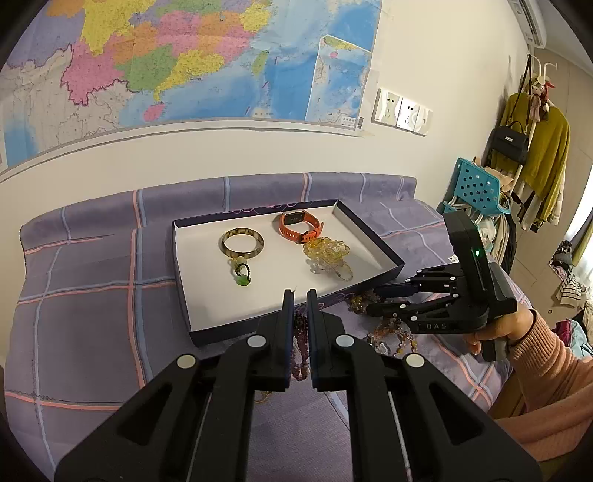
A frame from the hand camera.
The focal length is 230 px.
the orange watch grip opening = 0.068 metres
